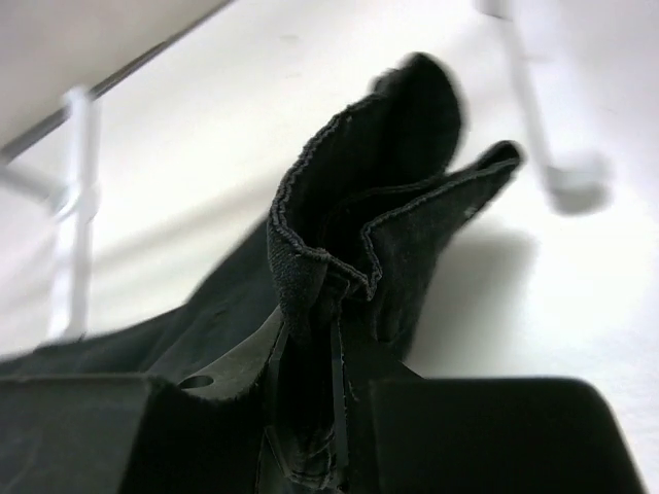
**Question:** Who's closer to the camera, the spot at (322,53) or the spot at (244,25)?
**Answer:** spot at (322,53)

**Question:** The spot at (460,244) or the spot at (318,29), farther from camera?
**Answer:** spot at (318,29)

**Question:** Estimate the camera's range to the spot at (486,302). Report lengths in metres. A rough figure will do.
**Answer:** 0.25

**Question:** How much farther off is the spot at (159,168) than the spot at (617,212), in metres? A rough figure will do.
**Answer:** 0.23

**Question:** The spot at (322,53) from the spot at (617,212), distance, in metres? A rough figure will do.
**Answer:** 0.28

